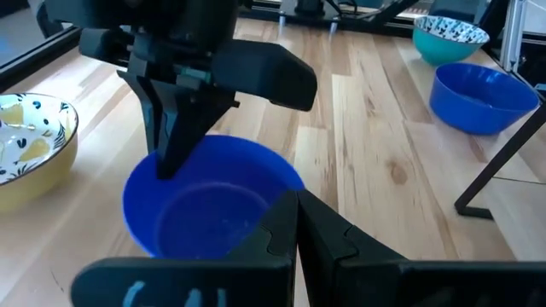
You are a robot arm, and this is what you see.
Operator: is point [314, 36] further away than 100 centimeters from cam
Answer yes or no.
Robot: No.
Operator: is point [285, 222] further away than 10 centimeters from cam
Answer yes or no.
Robot: No.
Operator: is point [90, 124] further away than 15 centimeters from cam
Answer yes or no.
Robot: Yes.
